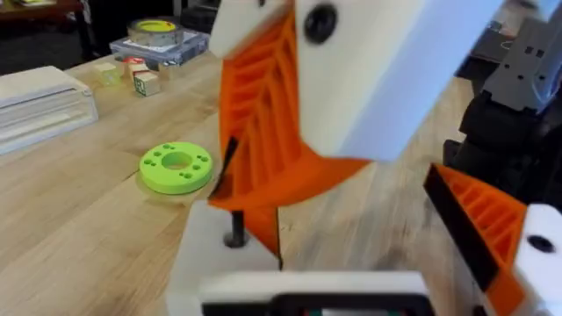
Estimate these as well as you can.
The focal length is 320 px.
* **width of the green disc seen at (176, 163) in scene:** 3.4 in
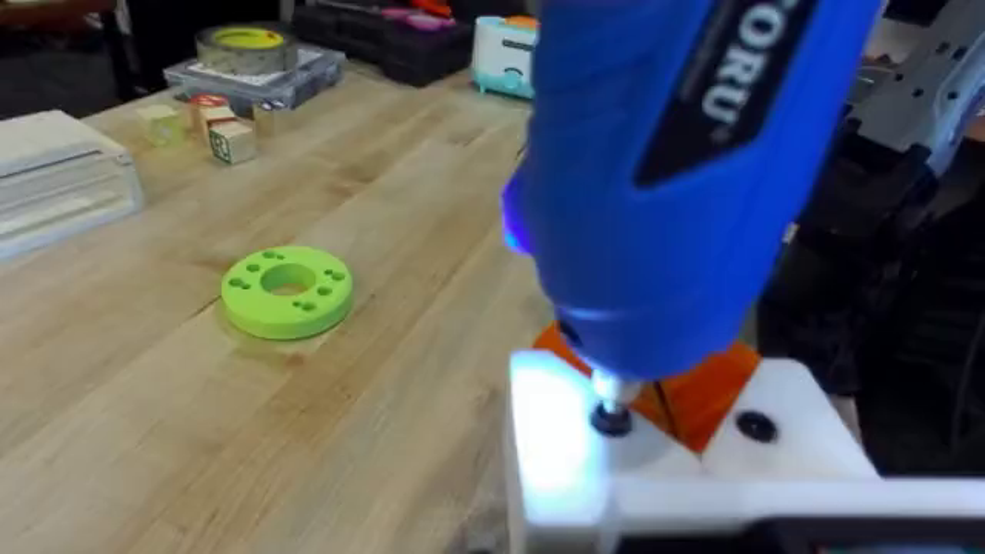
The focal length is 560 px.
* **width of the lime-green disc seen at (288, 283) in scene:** 3.4 in
